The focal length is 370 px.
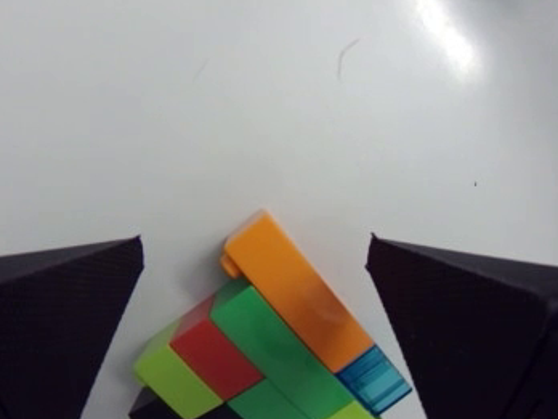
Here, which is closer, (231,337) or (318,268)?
(231,337)

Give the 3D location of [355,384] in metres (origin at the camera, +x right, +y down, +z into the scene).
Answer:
(0.029, 0.067, 0.126)

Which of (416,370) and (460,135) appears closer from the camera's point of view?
(416,370)

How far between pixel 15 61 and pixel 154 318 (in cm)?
14.3

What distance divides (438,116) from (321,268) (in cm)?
8.7

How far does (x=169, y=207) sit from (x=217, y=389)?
0.076 meters

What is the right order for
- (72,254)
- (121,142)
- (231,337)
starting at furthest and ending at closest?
(121,142) → (231,337) → (72,254)

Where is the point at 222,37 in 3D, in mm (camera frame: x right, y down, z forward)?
(-24, -74, 144)

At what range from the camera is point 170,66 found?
14.3cm

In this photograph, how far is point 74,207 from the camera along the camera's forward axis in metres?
0.144

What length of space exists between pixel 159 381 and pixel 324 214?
9.4cm

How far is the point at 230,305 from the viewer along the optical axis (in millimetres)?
120

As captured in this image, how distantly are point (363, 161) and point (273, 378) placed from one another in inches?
3.71

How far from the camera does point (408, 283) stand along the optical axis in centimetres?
8.9

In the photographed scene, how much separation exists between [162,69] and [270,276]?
9.7 cm

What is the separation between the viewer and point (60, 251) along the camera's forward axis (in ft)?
0.247

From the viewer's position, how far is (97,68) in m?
0.140

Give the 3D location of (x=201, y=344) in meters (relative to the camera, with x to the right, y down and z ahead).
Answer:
(-0.026, 0.048, 0.120)

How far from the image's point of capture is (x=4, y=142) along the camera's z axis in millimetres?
139

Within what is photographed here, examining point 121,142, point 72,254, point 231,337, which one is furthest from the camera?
point 121,142

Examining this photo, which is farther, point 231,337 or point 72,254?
point 231,337

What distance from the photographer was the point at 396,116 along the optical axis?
0.499 feet

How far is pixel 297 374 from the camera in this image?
12.3cm
